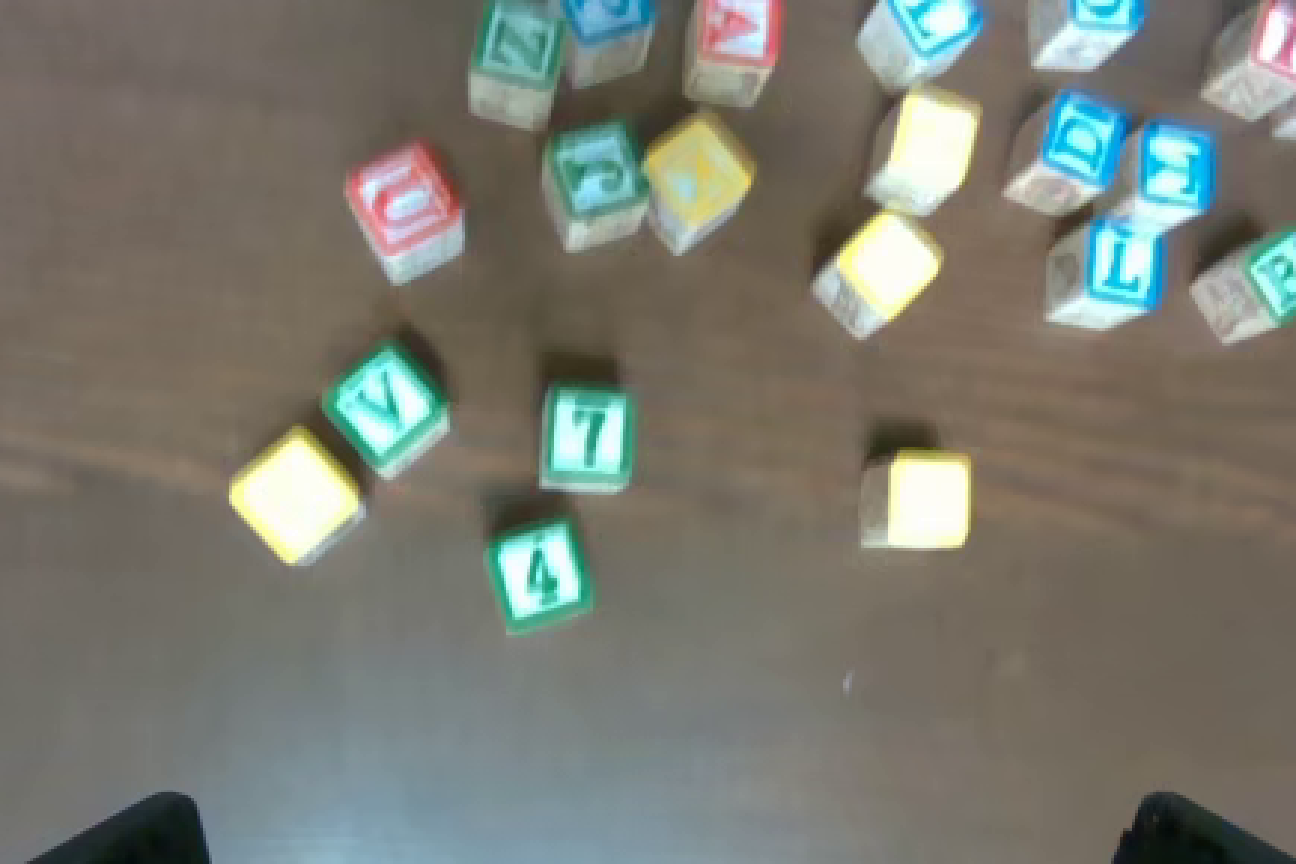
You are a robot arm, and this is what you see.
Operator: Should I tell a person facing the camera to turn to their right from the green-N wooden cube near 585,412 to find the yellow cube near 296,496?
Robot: yes
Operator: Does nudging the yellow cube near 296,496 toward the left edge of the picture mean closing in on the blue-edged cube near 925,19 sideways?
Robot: no
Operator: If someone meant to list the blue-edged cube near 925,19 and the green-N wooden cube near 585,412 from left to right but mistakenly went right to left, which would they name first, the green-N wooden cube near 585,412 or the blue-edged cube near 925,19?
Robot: the blue-edged cube
